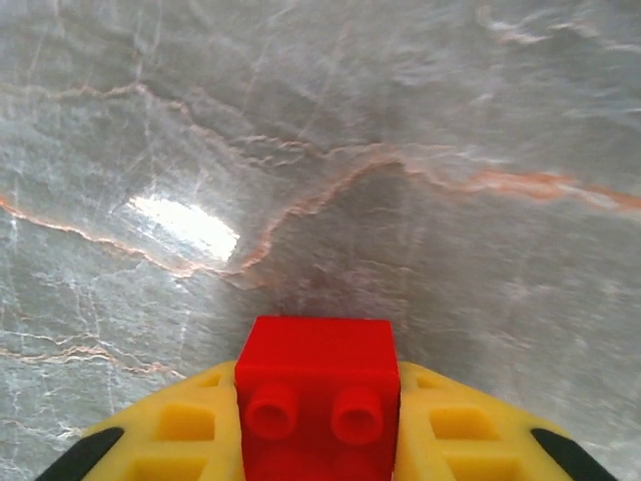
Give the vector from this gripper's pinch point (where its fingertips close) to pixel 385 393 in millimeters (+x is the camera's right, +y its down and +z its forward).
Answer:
(11, -6, -20)

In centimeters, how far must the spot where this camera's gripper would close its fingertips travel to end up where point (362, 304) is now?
2.1

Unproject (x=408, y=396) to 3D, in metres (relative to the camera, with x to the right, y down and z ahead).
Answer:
(0.016, 0.030, 0.073)

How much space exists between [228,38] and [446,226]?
62 millimetres

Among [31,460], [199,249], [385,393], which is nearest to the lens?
[385,393]

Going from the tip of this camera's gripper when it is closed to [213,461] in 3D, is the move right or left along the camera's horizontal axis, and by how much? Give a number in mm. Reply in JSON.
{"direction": "left", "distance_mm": 16}

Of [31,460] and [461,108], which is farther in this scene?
[31,460]

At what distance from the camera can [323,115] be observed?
8.3 centimetres

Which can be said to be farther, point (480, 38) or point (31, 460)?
point (31, 460)

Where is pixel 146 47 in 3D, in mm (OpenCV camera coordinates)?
(-37, -40, 81)

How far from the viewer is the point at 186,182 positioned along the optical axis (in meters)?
0.089

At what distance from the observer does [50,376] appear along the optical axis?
10.7 centimetres

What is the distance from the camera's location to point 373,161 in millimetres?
85

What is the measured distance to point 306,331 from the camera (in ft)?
0.286

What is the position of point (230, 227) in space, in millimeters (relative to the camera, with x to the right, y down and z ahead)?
(-22, -2, 92)

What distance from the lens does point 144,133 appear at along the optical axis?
8.6cm

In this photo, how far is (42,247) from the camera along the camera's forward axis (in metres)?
0.096

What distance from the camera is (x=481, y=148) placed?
8.4cm

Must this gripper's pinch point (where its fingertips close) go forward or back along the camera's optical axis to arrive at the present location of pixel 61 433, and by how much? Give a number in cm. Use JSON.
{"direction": "forward", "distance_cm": 1.9}

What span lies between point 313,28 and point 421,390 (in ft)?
0.247

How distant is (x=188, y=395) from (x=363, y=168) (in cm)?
5.8

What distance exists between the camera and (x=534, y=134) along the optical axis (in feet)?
0.269

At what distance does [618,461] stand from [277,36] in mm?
138

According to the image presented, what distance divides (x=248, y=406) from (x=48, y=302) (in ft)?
0.213

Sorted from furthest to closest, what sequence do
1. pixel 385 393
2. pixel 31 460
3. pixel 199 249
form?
1. pixel 31 460
2. pixel 199 249
3. pixel 385 393

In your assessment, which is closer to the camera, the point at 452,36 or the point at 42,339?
the point at 452,36

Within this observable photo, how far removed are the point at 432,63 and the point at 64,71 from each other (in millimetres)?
78
